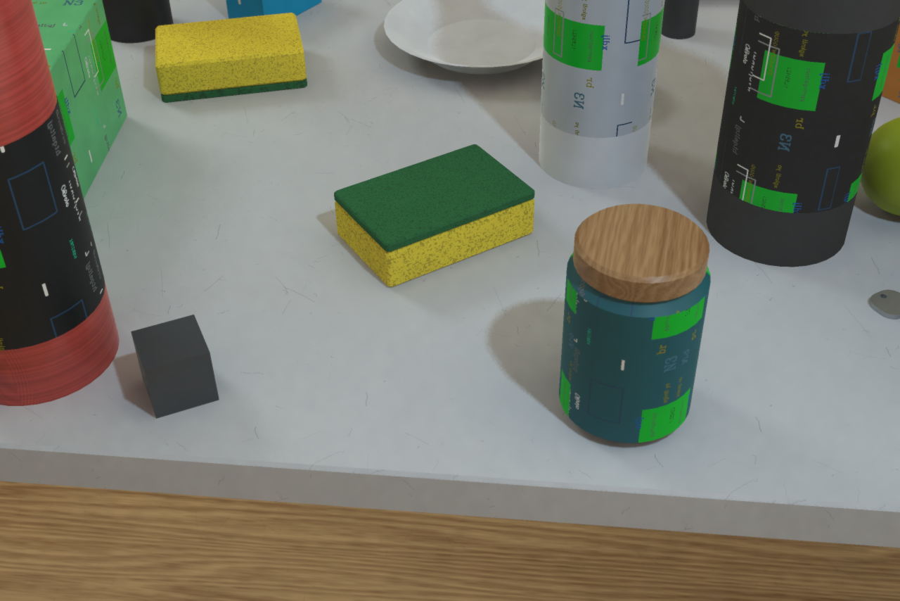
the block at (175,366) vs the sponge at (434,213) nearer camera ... block
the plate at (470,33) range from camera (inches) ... 37
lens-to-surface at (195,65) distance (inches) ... 34
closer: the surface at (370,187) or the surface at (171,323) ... surface at (171,323)
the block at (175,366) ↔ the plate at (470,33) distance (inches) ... 19
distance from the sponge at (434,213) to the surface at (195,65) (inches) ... 11
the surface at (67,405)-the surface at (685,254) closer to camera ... surface at (685,254)
